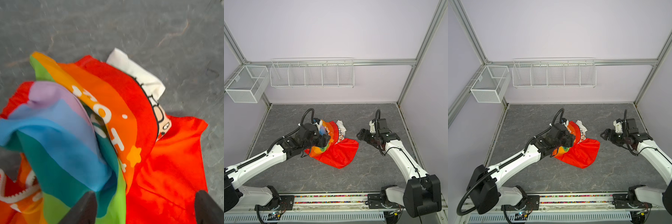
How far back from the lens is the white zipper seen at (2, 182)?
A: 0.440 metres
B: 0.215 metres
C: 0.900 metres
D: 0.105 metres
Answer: B: 0.215 metres
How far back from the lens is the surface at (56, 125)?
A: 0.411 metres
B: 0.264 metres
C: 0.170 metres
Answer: C: 0.170 metres
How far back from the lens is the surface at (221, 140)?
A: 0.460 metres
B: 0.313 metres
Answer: B: 0.313 metres
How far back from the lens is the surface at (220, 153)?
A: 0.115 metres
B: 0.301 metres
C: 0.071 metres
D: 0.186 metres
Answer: B: 0.301 metres
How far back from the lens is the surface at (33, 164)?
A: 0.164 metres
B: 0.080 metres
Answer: A: 0.164 metres
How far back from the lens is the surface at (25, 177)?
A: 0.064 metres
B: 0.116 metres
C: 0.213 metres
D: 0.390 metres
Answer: C: 0.213 metres
